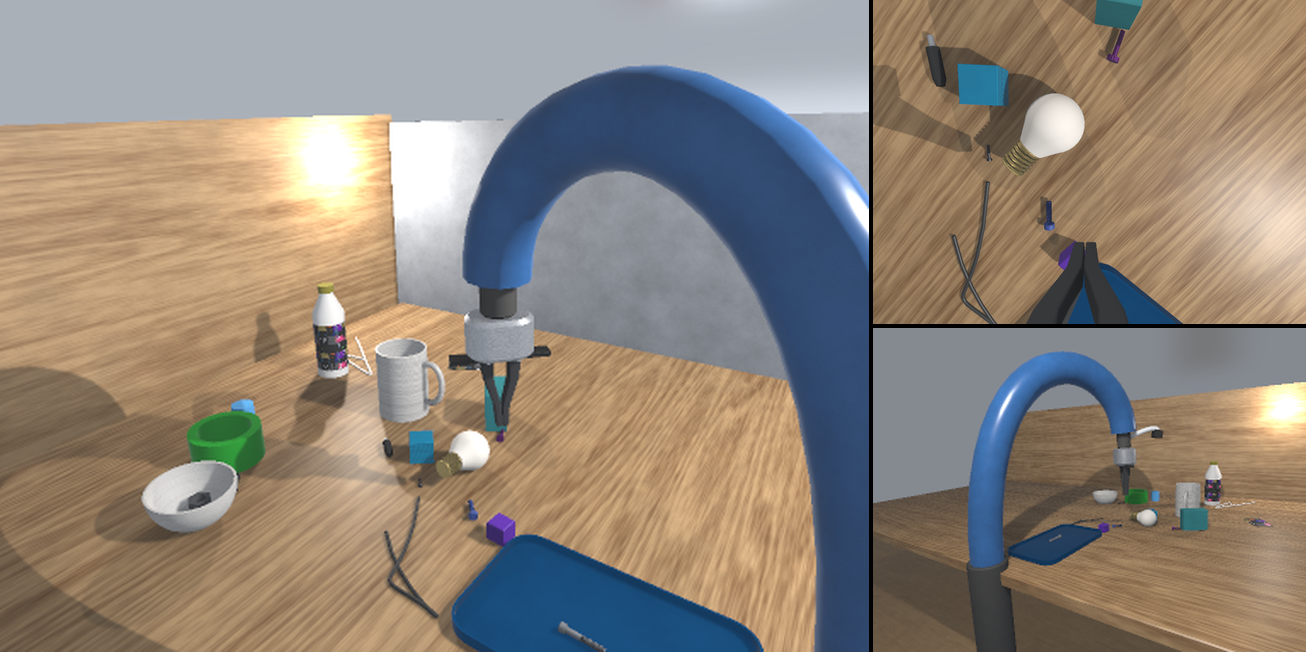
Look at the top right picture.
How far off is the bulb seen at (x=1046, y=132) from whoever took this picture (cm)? Looks like 22.2cm.
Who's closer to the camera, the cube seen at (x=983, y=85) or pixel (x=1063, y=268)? The cube seen at (x=983, y=85) is in front.
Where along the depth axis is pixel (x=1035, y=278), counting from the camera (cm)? About 30.7cm from the camera.
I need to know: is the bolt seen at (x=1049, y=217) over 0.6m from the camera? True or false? False
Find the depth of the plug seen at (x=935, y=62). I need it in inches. Maybe 9.8in.
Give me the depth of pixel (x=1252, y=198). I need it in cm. I'd say 29.0cm.
